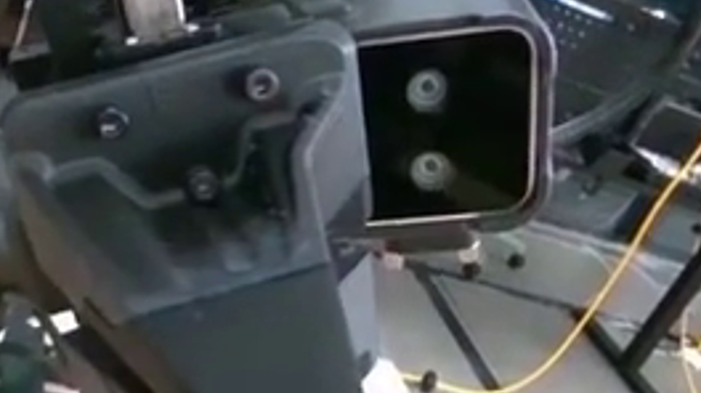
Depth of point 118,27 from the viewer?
Approximately 0.142 metres.
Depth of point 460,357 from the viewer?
Approximately 2.874 metres.
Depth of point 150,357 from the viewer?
Approximately 0.114 metres.
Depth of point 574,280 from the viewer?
Approximately 3.817 metres.
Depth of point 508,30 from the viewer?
Approximately 0.177 metres.
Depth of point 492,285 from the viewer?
Approximately 3.548 metres.
